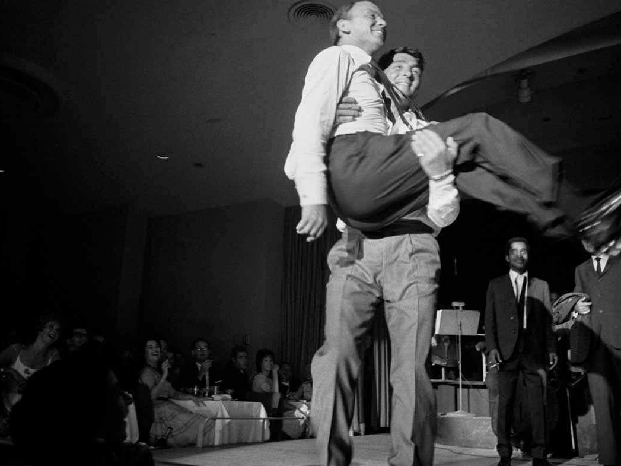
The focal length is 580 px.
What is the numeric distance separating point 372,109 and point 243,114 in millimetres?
4344

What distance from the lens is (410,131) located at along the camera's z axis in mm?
1598

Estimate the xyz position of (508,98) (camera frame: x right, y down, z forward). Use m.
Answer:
(2.04, -1.38, 5.96)

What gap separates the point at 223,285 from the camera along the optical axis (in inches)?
343

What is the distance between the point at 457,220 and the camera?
851 centimetres

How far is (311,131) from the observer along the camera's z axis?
159 cm

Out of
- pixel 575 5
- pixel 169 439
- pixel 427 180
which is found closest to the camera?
pixel 427 180

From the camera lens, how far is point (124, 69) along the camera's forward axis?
16.5ft

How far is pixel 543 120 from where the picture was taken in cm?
637

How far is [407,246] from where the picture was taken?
5.59 feet

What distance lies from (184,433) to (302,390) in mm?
2472

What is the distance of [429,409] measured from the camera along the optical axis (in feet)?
5.38

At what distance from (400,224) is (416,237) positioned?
0.21 ft

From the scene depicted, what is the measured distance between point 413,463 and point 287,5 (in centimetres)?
345

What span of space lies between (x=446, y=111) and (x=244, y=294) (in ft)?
13.0

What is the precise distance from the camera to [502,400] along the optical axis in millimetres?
3850

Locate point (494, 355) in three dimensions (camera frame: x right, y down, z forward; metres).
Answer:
(1.22, 0.81, 3.87)

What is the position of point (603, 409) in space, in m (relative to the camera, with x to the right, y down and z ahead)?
(1.70, 1.02, 3.40)

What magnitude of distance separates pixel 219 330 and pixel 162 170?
2.54m

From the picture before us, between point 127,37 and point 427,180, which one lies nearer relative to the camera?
point 427,180

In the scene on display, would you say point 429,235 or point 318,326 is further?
point 318,326

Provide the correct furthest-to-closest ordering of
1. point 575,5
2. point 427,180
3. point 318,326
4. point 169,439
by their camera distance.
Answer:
point 318,326
point 169,439
point 575,5
point 427,180

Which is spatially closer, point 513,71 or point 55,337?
point 55,337
